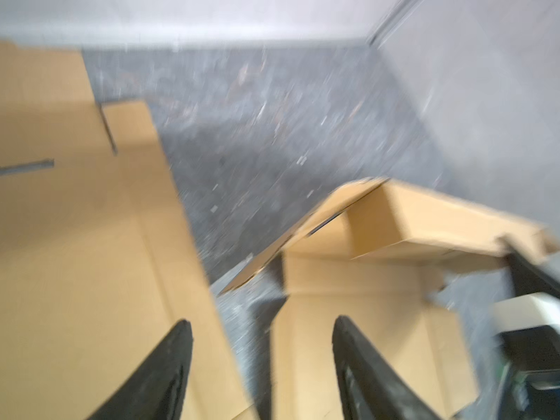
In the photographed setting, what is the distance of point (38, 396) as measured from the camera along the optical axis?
0.167 meters

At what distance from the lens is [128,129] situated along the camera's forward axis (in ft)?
0.810

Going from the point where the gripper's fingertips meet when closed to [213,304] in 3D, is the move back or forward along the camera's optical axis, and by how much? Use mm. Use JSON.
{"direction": "forward", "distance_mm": 150}

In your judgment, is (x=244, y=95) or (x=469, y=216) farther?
(x=244, y=95)

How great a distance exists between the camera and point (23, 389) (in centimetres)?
16.4

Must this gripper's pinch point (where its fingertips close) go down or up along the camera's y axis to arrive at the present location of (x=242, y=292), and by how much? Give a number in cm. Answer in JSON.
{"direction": "down", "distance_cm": 3.9}

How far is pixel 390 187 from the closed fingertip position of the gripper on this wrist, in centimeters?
15.6

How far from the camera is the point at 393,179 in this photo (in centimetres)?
48.3

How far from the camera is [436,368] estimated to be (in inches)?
15.27

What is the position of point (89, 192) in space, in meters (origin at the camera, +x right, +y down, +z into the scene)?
(-0.183, -0.016, 0.212)

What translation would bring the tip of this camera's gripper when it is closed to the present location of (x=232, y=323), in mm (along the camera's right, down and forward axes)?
(-43, 65, 155)

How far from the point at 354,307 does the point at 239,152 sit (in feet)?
0.840

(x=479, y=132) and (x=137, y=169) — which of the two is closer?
(x=137, y=169)

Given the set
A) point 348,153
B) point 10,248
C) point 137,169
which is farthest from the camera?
point 348,153

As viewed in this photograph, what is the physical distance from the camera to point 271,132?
0.355 metres

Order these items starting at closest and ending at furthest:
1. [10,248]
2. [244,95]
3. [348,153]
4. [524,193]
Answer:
[10,248]
[244,95]
[348,153]
[524,193]

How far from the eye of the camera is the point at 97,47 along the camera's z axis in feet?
0.833

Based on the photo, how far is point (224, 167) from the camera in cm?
29.7

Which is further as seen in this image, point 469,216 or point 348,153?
point 348,153

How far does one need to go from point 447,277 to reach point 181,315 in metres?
0.465

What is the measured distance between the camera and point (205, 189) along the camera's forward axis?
276mm

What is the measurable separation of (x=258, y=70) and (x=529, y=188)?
0.699m

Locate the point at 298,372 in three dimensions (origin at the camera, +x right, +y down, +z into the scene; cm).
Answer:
(1.9, 17.0, 27.4)

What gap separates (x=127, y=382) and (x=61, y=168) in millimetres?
232

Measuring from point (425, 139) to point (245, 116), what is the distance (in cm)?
49.3

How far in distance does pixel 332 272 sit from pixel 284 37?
416 millimetres

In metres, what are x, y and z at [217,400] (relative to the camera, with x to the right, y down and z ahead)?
(-0.060, 0.166, 0.225)
